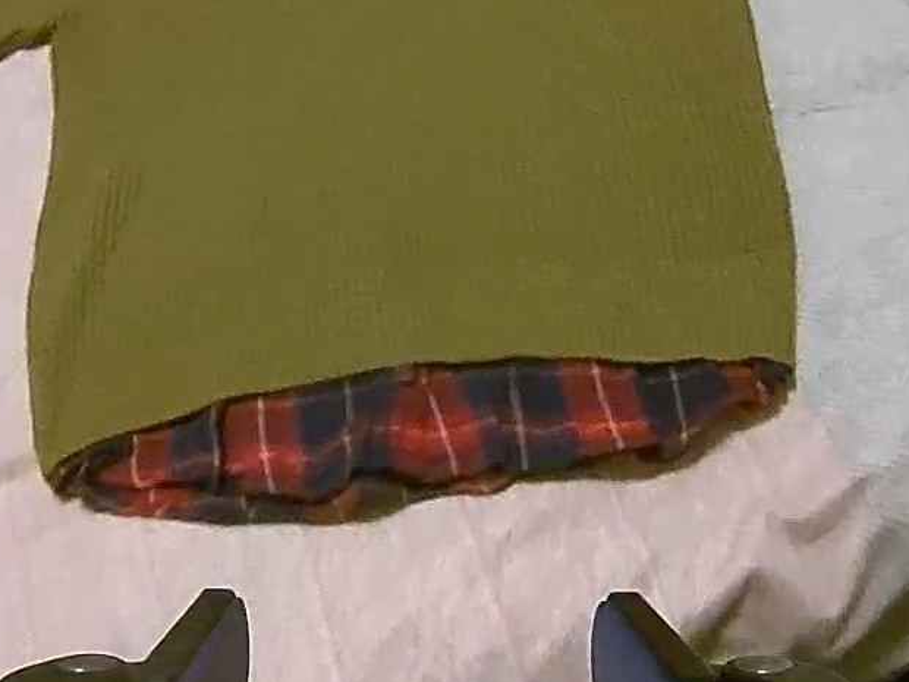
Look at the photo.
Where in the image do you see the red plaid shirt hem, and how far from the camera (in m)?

(439, 442), 0.51 m

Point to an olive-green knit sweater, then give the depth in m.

(409, 134), 0.61 m

